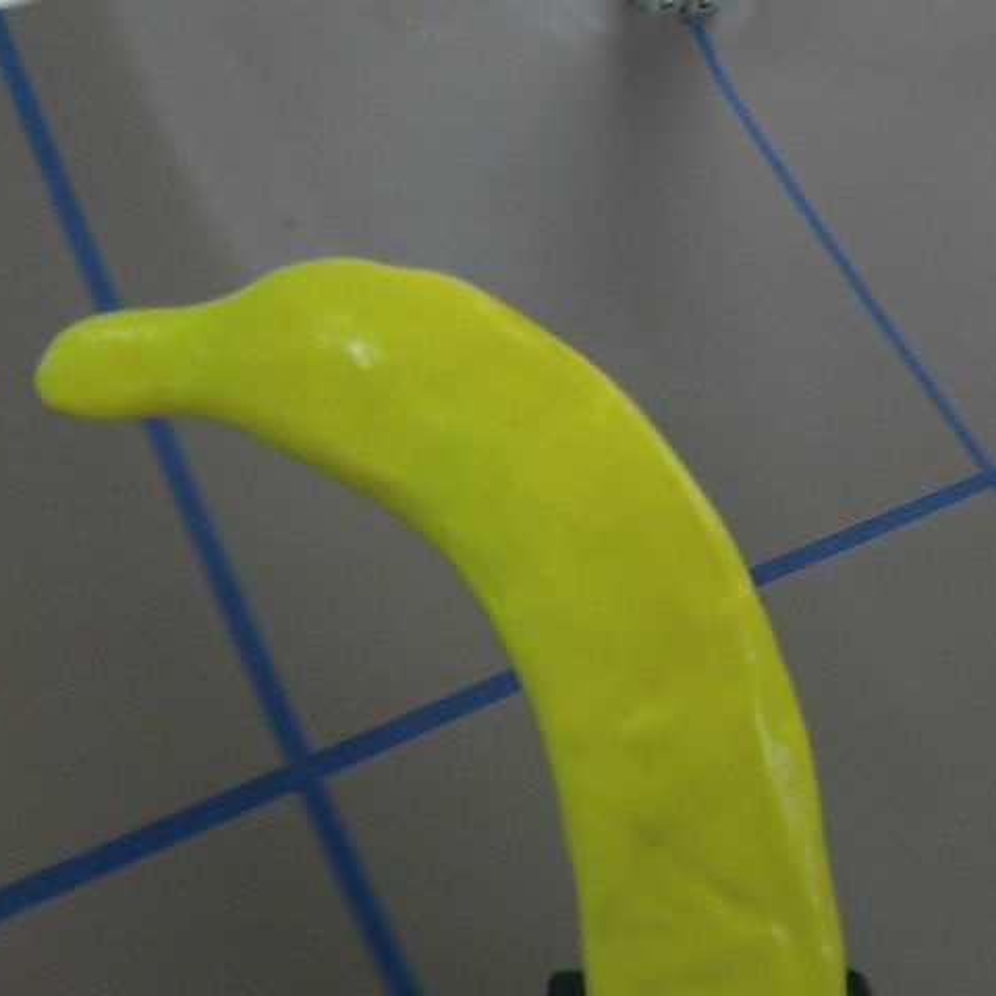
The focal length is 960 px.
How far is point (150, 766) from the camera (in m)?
0.346
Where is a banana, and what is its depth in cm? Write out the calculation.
Pixel: (393, 378)
Opposite edges: (239, 293), (842, 948)
Size in pixels = √((842 − 239)² + (948 − 293)²) = 890 px
True size ≈ 12.6 cm
Depth = focal length × true size ÷ size in pixels = 960 × 12.6 ÷ 890 = 13.6 cm
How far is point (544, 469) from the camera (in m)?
0.127
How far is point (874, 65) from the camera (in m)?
0.707
